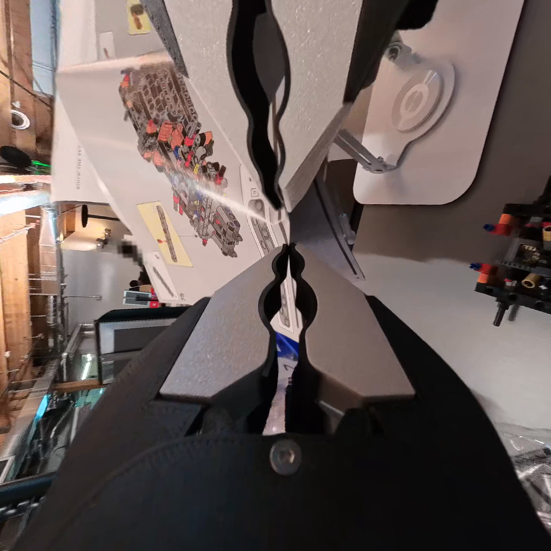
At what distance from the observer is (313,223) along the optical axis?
0.175 meters

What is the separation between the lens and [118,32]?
0.744 ft

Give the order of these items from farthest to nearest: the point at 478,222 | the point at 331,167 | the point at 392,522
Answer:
1. the point at 331,167
2. the point at 478,222
3. the point at 392,522

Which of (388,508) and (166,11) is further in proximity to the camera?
(166,11)

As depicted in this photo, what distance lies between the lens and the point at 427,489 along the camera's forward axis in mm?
44

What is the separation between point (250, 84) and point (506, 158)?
0.246 meters

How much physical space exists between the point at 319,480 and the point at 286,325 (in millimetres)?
147

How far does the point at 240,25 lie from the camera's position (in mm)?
80

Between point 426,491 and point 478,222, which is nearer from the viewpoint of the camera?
point 426,491

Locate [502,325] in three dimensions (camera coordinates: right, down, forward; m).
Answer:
(0.195, 0.042, 0.216)

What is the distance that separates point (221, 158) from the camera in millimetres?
161

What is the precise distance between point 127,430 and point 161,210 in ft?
0.628

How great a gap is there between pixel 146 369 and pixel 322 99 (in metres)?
0.094

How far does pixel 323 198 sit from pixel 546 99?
0.207m

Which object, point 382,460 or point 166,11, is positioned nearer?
point 382,460

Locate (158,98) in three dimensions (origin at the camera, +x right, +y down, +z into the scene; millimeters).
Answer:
(-74, -114, 172)

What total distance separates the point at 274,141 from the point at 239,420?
0.114 m

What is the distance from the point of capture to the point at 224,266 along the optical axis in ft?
0.670

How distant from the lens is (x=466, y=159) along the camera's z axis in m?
0.245

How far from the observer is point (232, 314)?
88mm

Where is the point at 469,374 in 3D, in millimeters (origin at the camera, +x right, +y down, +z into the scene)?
(181, 91, 236)

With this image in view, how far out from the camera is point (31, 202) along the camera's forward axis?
14.848ft

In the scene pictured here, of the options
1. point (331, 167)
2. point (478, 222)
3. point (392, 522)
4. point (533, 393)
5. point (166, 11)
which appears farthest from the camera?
point (331, 167)
